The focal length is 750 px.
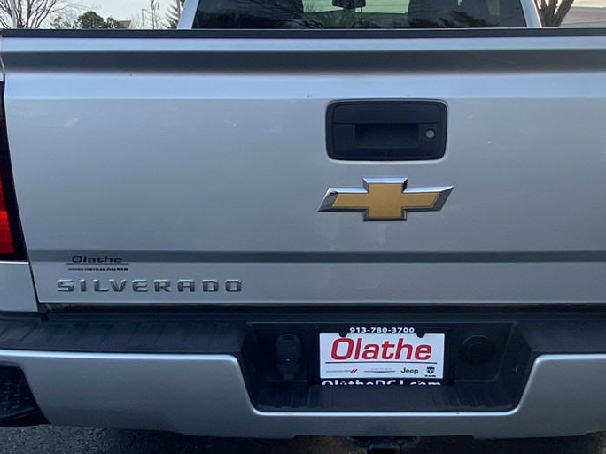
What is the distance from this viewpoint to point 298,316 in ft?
7.15

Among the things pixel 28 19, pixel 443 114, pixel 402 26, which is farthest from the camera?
pixel 28 19

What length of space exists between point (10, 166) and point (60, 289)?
1.24 ft

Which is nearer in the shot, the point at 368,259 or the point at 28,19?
the point at 368,259

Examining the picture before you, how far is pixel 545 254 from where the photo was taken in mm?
2065

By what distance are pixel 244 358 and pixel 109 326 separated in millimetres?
409

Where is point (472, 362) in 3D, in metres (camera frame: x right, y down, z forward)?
(0.50, 0.40, 2.19)

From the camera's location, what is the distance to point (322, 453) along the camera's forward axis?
3.03 metres

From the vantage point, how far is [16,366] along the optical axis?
6.91ft

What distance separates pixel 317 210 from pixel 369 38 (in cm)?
48

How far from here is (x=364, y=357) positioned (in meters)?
2.18

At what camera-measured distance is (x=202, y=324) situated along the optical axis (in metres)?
2.18

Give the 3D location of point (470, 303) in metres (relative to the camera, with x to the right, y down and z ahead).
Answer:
(0.49, 0.22, 2.13)

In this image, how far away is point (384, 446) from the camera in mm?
2167

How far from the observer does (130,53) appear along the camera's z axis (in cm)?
202

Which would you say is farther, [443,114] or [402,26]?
[402,26]

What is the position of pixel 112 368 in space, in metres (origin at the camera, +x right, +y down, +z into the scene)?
(-0.52, 0.39, 2.08)

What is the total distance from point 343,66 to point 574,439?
1951 mm

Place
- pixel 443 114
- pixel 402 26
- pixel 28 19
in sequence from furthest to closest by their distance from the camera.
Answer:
pixel 28 19
pixel 402 26
pixel 443 114

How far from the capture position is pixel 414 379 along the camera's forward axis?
86.1 inches

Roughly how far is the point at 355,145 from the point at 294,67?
264mm

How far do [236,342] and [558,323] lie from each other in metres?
0.92
